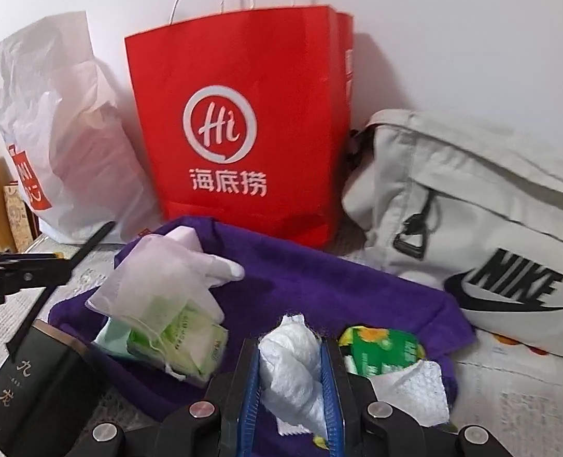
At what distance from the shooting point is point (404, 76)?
1.110 feet

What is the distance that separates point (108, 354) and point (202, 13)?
0.430 metres

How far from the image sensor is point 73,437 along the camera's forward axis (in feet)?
0.601

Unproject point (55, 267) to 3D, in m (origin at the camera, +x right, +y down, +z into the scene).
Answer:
(-0.156, 0.021, 0.179)

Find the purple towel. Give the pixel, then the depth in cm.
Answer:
(336, 283), 31.7 cm

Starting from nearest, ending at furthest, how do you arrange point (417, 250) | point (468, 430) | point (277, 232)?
point (468, 430) → point (417, 250) → point (277, 232)

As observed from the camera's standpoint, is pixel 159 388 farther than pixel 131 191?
No

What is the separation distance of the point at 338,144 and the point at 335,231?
0.337 feet

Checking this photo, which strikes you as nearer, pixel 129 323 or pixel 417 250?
pixel 129 323

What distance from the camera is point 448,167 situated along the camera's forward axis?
0.242 m

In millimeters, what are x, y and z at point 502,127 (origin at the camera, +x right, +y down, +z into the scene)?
(226, -114, 263)

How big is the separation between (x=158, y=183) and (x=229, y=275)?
0.583 feet

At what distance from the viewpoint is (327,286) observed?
1.054 feet

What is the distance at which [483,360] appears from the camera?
242 mm

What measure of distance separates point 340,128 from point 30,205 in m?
0.459

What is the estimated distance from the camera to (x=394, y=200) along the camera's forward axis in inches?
11.50

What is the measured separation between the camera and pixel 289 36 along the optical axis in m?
0.248

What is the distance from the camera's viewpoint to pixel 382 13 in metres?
0.304
